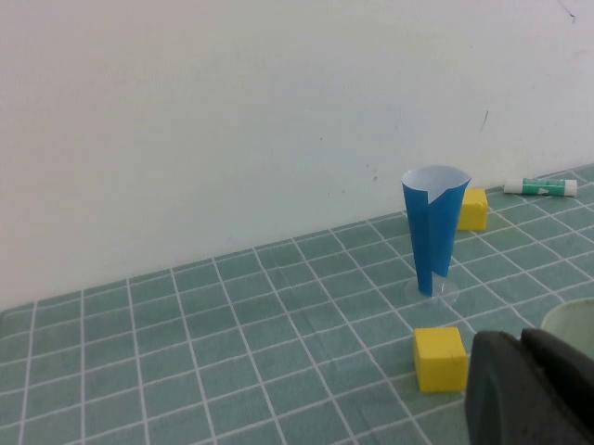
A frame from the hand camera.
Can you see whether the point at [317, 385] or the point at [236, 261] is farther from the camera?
The point at [236, 261]
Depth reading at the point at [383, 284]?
~60.9 cm
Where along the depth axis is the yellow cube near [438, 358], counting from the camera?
~44.9 cm
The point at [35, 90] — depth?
~54.9 cm
